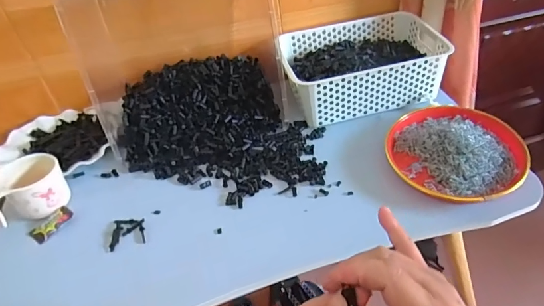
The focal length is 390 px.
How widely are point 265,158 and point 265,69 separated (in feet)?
0.805

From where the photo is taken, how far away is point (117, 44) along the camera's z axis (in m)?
0.748

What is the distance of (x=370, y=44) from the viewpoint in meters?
0.818

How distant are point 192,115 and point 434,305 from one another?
1.877 ft

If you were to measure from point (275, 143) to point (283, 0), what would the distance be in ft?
0.979

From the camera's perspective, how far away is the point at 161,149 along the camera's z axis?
70.9 cm

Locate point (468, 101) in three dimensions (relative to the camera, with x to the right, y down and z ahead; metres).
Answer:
(0.477, -0.125, 0.882)

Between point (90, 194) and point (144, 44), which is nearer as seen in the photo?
point (90, 194)

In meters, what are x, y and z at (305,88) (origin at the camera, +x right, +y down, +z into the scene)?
(0.061, -0.113, 0.670)

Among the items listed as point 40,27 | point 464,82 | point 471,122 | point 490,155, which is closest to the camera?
point 490,155

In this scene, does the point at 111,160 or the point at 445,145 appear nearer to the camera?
the point at 445,145

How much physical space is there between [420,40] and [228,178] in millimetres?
498

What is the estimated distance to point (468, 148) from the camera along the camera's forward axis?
0.585 meters

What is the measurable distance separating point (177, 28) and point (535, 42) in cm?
145.1

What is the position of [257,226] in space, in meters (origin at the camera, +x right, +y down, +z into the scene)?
(-0.019, 0.108, 0.594)

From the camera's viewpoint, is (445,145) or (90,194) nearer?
(445,145)

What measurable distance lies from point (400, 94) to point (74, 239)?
58.6 cm

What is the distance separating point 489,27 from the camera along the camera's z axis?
1243 millimetres

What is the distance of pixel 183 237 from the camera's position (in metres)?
0.588

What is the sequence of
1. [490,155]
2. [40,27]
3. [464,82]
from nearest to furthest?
[490,155] < [40,27] < [464,82]

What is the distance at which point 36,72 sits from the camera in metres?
0.769

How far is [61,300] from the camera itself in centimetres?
53.4

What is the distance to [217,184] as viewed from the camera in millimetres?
654
